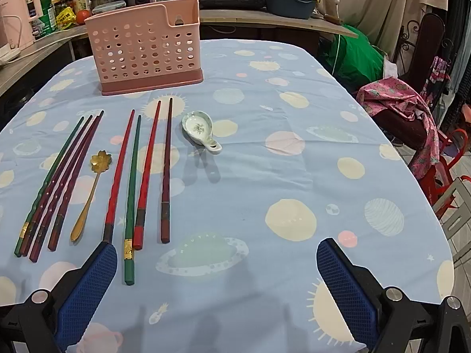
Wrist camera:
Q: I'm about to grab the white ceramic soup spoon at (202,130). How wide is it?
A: roughly 3 cm
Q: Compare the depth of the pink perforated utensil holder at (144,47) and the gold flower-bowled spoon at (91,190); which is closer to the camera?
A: That would be the gold flower-bowled spoon.
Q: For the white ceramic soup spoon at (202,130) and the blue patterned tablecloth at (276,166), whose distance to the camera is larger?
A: The white ceramic soup spoon, I'd say.
